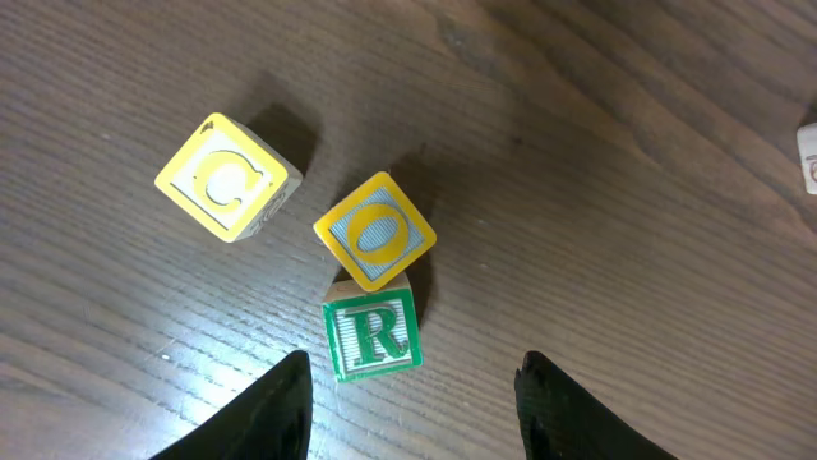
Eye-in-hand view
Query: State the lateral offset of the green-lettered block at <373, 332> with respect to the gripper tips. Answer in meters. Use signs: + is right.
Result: -0.011
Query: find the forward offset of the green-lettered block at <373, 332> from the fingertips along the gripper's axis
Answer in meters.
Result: 0.036
